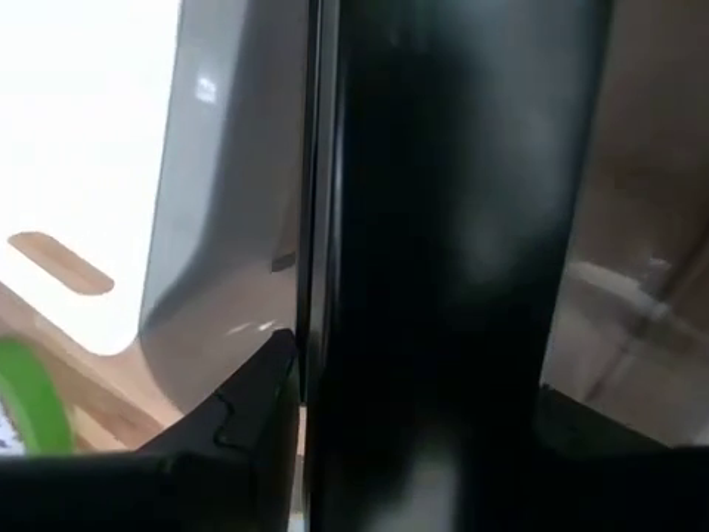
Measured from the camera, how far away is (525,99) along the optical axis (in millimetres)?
53

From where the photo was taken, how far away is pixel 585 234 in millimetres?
153

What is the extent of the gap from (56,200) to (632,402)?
0.31m

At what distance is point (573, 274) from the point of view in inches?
6.22

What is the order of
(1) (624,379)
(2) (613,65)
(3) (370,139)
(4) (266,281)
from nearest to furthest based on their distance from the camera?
(3) (370,139) → (2) (613,65) → (1) (624,379) → (4) (266,281)

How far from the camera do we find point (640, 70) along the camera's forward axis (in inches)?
5.33

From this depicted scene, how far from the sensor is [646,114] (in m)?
0.14

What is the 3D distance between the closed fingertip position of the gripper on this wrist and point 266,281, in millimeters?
120

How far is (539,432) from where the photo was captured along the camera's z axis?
0.07 meters

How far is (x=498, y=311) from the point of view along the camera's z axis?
60mm

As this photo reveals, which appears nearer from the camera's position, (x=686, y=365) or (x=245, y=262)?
(x=686, y=365)

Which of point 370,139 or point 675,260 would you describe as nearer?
point 370,139

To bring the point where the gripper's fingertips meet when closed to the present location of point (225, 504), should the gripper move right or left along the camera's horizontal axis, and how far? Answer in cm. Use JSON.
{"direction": "left", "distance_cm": 1.7}

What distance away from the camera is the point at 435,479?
6.7 centimetres

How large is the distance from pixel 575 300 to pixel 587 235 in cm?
2.2

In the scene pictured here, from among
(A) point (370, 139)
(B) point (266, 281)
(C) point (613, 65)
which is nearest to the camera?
(A) point (370, 139)

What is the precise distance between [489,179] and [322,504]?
0.05m

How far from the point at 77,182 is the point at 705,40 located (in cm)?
28.6

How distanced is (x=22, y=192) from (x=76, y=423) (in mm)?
175

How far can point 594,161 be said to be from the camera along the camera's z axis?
147 mm

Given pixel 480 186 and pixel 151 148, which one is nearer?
pixel 480 186

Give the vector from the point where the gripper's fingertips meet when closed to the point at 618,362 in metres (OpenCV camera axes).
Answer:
(0.081, 0.013, 0.048)

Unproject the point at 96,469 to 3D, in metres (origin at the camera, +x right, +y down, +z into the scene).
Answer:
(-0.019, 0.015, 0.034)

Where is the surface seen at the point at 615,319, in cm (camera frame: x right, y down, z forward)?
(8.3, 1.7, 15.6)

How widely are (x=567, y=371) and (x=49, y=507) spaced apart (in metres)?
0.16

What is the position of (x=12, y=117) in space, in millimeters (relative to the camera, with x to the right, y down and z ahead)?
(-206, -89, 273)

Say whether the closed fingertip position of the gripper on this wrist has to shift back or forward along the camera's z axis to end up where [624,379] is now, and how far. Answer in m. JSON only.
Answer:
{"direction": "forward", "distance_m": 0.048}
